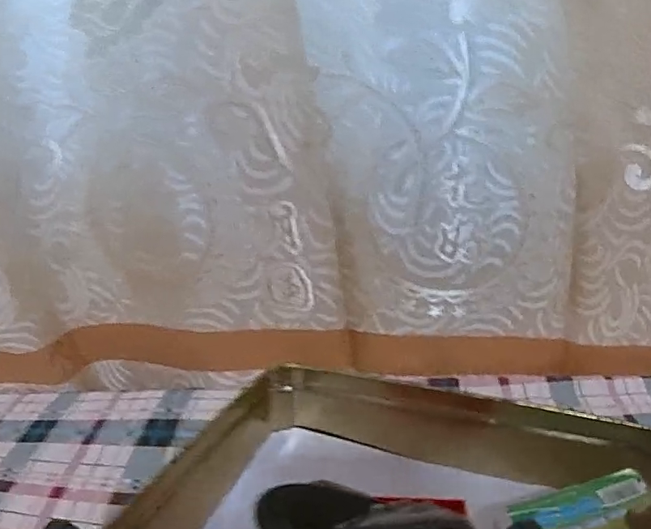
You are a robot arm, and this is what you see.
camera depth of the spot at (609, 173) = 28.0 cm
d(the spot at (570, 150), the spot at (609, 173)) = 3.9 cm
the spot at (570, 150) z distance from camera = 26.7 cm
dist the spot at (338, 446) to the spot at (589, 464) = 12.6 cm
